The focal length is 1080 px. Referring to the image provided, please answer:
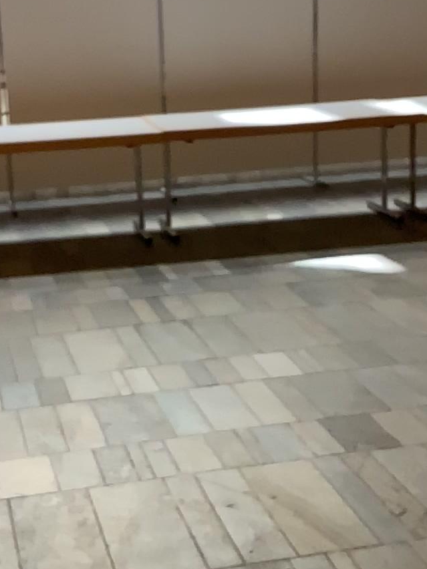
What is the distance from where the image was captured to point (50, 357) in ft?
15.5

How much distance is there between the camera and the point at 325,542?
3.12m

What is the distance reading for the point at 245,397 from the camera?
4.21 m

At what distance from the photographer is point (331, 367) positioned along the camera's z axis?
4488 mm

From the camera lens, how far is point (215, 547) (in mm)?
3103

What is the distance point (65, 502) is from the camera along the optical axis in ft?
11.1
